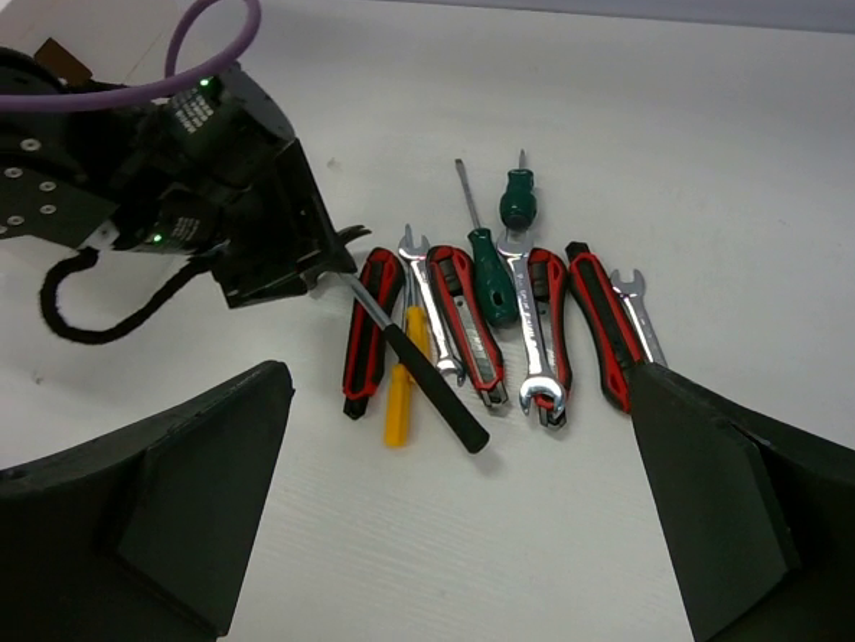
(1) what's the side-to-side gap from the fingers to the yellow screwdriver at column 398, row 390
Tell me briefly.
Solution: Best guess: 4.8 cm left.
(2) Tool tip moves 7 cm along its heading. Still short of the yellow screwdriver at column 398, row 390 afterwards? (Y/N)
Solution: Y
